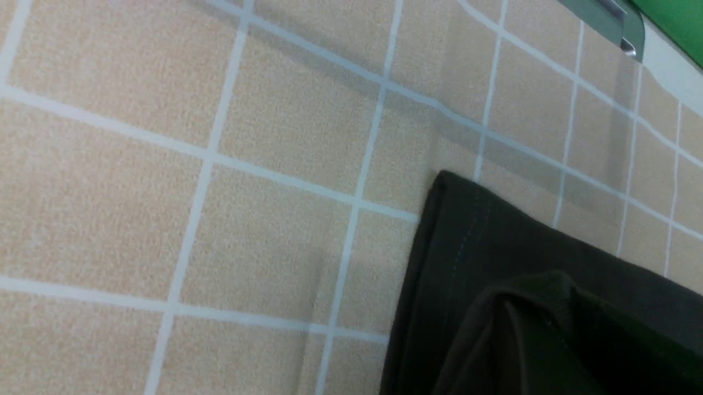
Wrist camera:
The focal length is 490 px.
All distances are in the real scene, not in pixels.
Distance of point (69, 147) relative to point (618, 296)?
22.8 cm.
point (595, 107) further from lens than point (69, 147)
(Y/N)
Y.
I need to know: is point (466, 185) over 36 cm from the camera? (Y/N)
N.
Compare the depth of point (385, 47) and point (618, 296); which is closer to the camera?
Point (385, 47).
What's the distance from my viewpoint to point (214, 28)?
13.4 cm.
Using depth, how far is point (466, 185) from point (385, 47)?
5.7 cm.
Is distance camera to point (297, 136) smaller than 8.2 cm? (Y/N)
N.
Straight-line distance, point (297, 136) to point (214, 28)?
3.7 cm.
